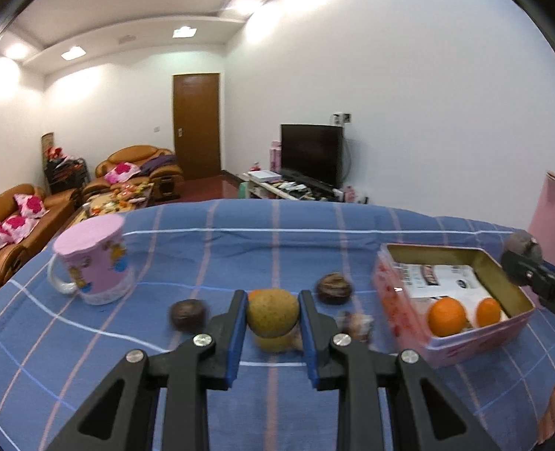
[request] how far the round yellow-green fruit seen at column 273, row 313 from pixel column 321, row 159
No need to be exact.
[reply] About 1.7 m apart.
[request] Given the round yellow-green fruit seen at column 273, row 313 and the pink mug seen at column 94, row 261, return the one farther from the camera.
[reply] The pink mug is more distant.
[request] closest to cam between pixel column 321, row 159 and pixel column 101, row 354?
[reply] Pixel column 101, row 354, by the look of it.
[request] Which one is farther, camera-wise: pixel column 309, row 199 or pixel column 229, row 56?
[reply] pixel column 229, row 56
[request] For this image, determine the depth of pixel column 349, row 65. No need to be exact.
[reply] 1.3 m or so.
[request] nearer the camera? pixel column 118, row 98 or pixel column 338, row 127
[reply] Pixel column 338, row 127 is in front.
